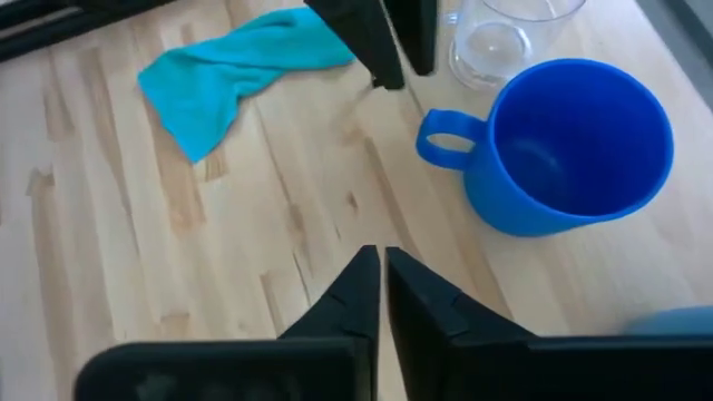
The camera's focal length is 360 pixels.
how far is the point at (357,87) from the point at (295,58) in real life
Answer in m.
approximately 0.085m
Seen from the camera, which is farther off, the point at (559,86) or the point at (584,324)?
the point at (584,324)
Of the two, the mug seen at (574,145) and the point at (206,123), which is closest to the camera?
the mug seen at (574,145)
